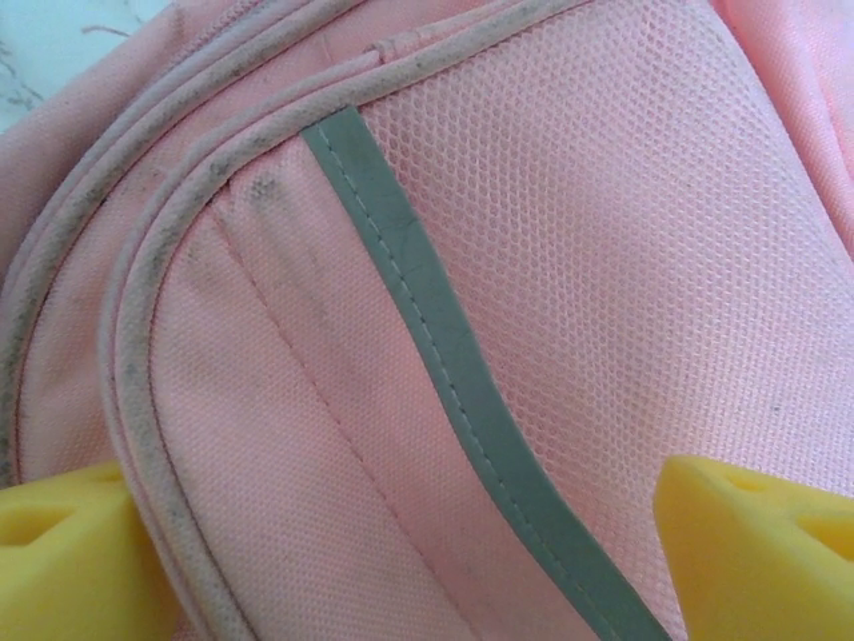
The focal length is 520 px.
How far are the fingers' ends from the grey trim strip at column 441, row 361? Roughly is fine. 2 cm.
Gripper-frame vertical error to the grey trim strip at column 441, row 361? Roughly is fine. Up by 2 cm.
